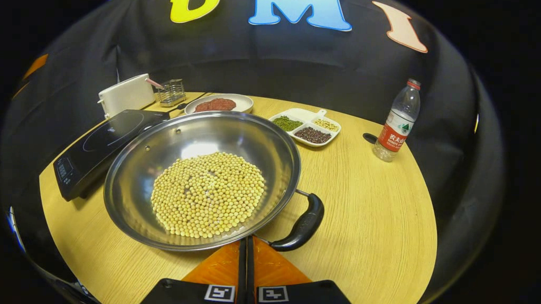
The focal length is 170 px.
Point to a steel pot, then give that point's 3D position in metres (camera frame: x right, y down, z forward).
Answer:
(148,154), at (-0.207, -0.001, 0.236)

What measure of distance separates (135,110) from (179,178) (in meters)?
0.39

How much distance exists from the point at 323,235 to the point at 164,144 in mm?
304

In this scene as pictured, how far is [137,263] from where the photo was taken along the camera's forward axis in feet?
0.39

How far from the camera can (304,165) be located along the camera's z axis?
0.31 meters

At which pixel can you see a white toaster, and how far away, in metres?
(125, 96), 0.440 metres

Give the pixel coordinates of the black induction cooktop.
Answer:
(101, 141)

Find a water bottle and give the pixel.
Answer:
(397,122)

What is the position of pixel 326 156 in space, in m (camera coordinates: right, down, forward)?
(0.118, 0.009, 0.340)

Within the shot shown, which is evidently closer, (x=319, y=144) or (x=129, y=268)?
(x=129, y=268)

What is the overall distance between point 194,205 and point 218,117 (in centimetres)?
17.9

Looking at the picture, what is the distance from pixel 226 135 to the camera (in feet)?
0.98

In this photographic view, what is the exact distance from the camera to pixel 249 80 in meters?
0.61

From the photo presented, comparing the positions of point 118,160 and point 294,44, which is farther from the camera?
point 294,44

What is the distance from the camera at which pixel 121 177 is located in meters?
0.17

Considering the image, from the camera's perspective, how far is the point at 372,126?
0.50 m

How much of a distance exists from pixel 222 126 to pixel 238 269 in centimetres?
26.5

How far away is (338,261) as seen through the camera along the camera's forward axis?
156 mm

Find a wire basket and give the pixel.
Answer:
(172, 91)

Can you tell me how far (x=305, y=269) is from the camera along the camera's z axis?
0.487 feet

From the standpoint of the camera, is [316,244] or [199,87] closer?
[316,244]

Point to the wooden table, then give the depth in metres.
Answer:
(370, 239), 0.181 metres

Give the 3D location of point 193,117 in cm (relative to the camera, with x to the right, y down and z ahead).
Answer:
(-14.1, -7.6, 28.6)
